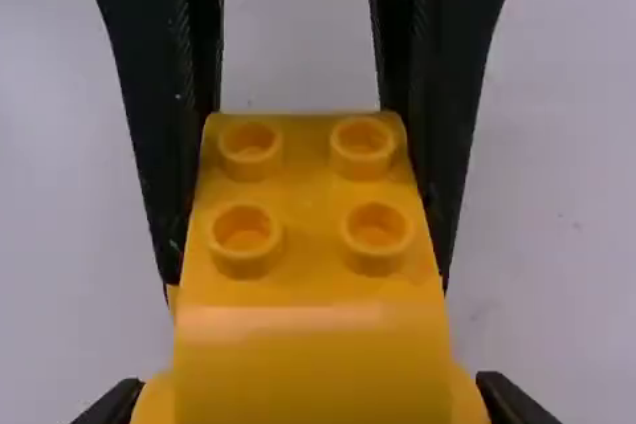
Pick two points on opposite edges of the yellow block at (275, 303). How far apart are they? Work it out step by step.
True size ≈ 3.5 cm
Edges: (176, 304), (442, 302)
Apparent size = sqrt((442 - 176)^2 + (304 - 302)^2) = 266 px
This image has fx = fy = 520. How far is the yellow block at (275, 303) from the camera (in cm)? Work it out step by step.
Distance from the camera = focal length * true size / apparent size = 520 * 3.5 / 266 = 6.8 cm
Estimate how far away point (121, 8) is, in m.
0.068
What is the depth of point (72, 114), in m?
0.178
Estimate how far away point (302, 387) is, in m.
0.063
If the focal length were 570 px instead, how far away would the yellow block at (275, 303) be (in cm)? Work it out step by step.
Distance from the camera = focal length * true size / apparent size = 570 * 3.5 / 266 = 7.5 cm
